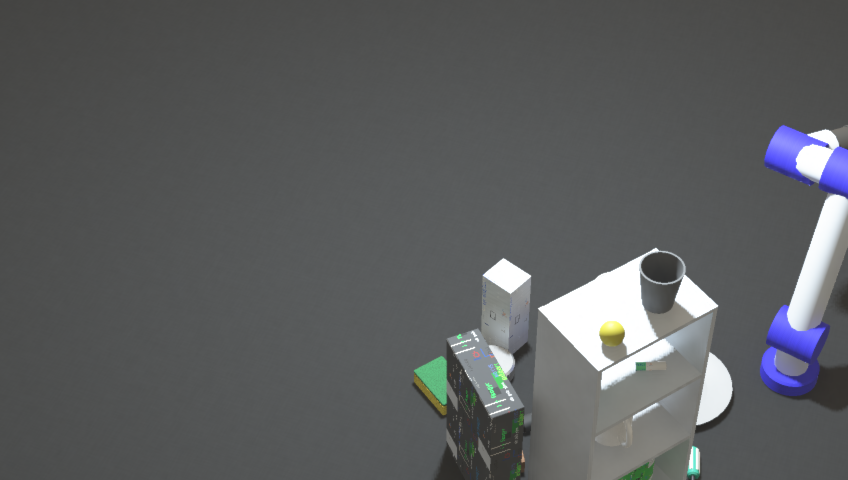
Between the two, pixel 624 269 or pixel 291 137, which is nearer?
pixel 624 269

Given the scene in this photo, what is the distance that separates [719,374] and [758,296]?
0.778 ft

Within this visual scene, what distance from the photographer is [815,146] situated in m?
2.77

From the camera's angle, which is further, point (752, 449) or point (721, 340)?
point (721, 340)

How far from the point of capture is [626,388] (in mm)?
2526

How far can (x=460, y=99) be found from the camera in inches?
139.45

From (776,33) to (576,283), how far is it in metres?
0.96

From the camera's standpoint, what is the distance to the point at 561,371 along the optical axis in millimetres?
2455

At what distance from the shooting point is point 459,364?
103.09 inches

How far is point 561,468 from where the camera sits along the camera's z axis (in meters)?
2.61

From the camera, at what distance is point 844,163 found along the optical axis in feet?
8.82

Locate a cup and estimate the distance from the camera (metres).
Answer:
[660,280], 2.442 metres

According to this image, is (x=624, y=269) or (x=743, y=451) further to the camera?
(x=743, y=451)

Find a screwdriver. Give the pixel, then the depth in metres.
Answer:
(694, 464), 2.794 metres

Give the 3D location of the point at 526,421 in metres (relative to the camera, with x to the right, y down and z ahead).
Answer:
(0.187, 0.332, 2.861)

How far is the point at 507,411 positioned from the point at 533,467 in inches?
8.45

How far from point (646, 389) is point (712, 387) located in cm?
45.3

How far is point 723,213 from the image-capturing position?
10.745 ft

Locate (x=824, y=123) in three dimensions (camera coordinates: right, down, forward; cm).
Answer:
(88.9, -25.9, 347.2)
